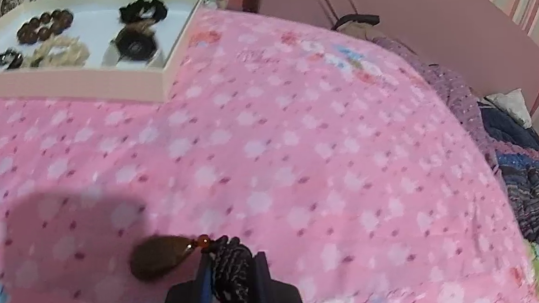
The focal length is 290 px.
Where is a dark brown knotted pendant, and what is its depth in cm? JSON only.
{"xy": [156, 255], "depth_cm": 13.9}
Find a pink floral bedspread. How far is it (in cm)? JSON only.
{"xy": [294, 139], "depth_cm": 21.3}
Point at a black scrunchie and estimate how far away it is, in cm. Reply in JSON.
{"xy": [141, 10], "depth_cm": 33.0}
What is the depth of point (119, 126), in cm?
20.8
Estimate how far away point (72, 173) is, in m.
0.175
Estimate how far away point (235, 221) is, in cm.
16.6
